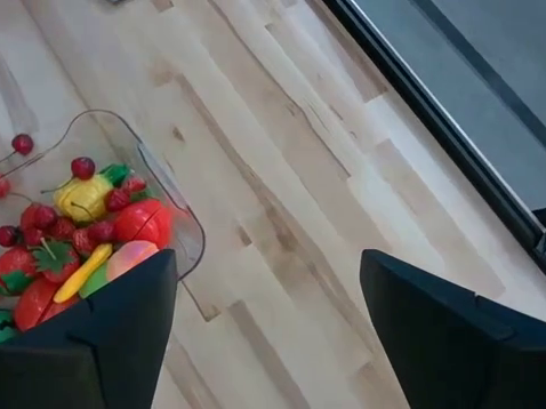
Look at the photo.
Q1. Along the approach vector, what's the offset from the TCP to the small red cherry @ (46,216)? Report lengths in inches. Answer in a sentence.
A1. The gripper's remaining advance to be level with the small red cherry @ (46,216) is 9.2 in.

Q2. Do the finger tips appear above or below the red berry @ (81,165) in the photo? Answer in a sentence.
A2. The finger tips appear below the red berry @ (81,165) in the photo.

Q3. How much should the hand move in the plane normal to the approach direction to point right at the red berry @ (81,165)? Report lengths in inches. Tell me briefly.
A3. You'd move 6.7 in to the left and 1.5 in down.

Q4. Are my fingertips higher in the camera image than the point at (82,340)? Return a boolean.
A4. True.

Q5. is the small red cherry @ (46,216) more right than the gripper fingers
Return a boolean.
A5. False

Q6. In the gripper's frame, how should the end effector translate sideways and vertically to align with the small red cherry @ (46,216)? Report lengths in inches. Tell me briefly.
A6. Shift 7.9 in to the left and 3.2 in down.

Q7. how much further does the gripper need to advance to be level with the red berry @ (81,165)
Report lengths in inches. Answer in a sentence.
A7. Along where the gripper points, the separation between its tips and the red berry @ (81,165) is 10.1 in.

